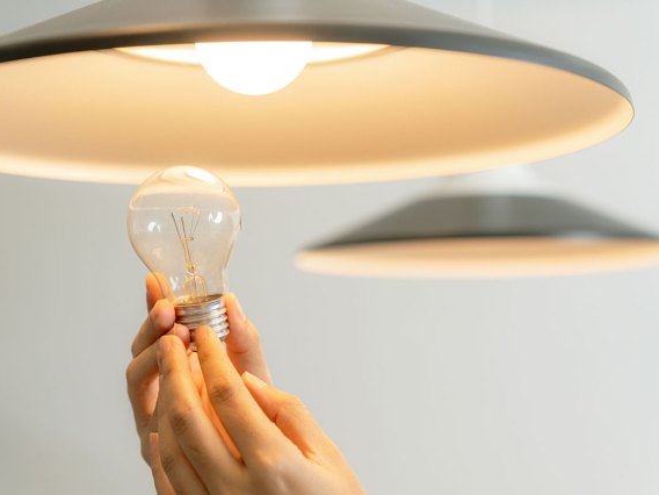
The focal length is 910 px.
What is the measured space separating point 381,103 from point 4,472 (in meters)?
2.28

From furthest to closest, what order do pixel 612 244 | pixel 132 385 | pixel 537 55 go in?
1. pixel 612 244
2. pixel 132 385
3. pixel 537 55

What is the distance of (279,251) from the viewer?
2.49m

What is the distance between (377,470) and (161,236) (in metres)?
1.94

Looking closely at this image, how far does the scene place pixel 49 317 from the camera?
252 centimetres

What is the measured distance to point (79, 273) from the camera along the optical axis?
8.21ft

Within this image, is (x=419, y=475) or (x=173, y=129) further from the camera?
(x=419, y=475)

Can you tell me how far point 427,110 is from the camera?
596 millimetres

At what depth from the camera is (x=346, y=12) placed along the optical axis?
0.35m

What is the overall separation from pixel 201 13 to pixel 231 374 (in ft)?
1.24

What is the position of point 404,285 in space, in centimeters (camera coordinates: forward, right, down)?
(249, 20, 10)

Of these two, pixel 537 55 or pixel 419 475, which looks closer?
pixel 537 55

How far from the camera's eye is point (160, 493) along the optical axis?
29.5 inches

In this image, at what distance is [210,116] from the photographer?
647 mm

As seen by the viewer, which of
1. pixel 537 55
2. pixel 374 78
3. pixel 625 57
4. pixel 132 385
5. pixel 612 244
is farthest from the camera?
pixel 625 57

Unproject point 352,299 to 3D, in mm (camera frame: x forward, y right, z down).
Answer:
(2475, 62, 141)

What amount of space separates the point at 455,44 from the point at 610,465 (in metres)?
2.36

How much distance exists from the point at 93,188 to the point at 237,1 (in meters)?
2.24

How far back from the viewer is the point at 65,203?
2.51 m

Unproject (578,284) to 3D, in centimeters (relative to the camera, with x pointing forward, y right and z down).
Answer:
(248, 68, 10)

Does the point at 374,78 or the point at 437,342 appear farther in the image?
the point at 437,342

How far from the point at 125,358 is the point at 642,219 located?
1.47 m

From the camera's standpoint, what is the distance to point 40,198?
8.26 ft
